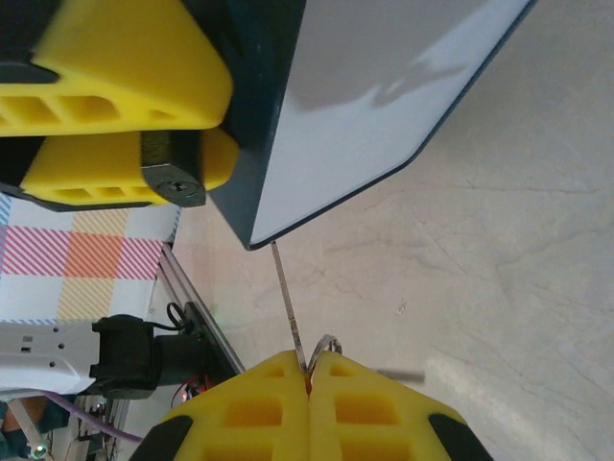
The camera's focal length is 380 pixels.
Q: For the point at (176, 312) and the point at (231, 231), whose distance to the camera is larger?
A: point at (176, 312)
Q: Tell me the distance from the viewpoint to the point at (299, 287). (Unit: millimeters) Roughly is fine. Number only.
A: 353
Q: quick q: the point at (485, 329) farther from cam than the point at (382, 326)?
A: Nope
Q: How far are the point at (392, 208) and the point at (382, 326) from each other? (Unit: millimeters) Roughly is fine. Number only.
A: 83
